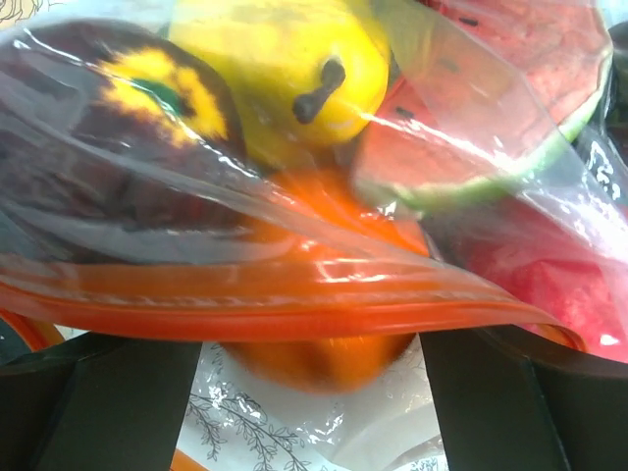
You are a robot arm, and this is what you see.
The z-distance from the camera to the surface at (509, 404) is 3.0 in.
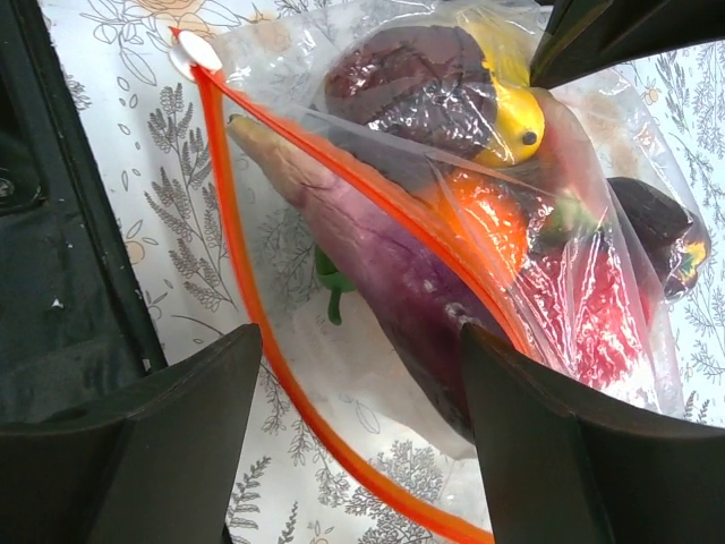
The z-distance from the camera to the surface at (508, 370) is 4.0 in.
